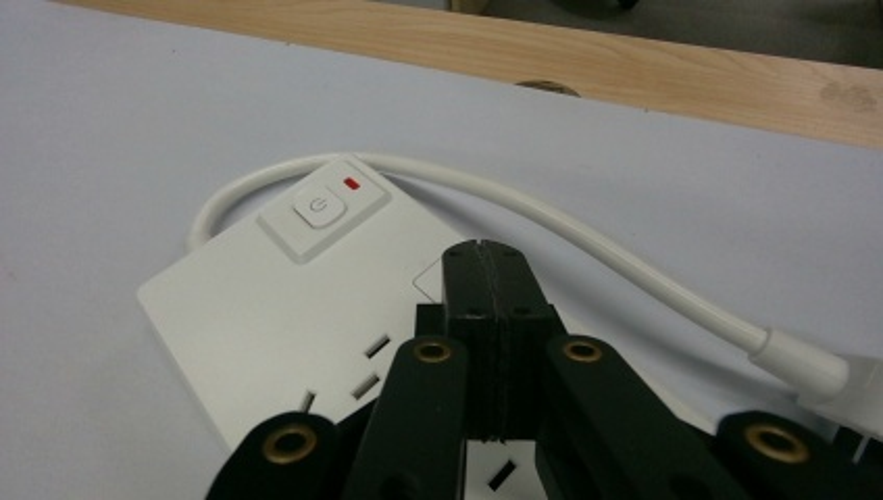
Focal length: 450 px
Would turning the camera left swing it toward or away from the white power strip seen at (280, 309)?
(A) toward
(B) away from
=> (A)
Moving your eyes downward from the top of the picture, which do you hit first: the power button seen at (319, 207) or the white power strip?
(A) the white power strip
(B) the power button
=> (B)
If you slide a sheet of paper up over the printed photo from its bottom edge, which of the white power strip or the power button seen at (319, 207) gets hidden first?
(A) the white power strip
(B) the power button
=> (A)
